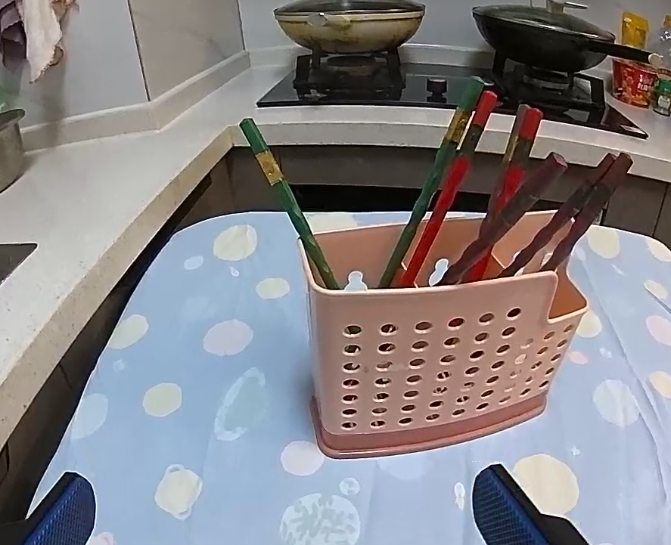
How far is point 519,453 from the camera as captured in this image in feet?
0.994

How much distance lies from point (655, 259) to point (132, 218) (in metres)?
0.643

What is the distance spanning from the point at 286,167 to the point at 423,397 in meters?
0.593

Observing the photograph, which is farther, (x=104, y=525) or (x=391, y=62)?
(x=391, y=62)

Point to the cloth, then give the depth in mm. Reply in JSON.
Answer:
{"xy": [203, 525], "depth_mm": 258}

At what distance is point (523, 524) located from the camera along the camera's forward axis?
0.081 meters

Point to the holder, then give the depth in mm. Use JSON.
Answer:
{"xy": [438, 359], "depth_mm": 260}

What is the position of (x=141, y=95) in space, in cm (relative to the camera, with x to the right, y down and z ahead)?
(-33.3, -32.6, 73.7)

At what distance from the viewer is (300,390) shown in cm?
35.4

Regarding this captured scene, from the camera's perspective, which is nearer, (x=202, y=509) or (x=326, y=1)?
(x=202, y=509)

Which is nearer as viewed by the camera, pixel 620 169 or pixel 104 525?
pixel 620 169

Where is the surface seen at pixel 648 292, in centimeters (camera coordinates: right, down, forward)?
(36.7, 0.9, 45.4)

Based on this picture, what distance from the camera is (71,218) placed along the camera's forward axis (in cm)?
50.4

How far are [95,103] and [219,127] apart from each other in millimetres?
257

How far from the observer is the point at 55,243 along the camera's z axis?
0.458 m

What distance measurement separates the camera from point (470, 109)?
0.768 ft

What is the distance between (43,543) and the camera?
0.221ft

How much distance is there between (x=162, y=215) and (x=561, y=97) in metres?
0.818

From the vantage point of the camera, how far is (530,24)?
0.761 m
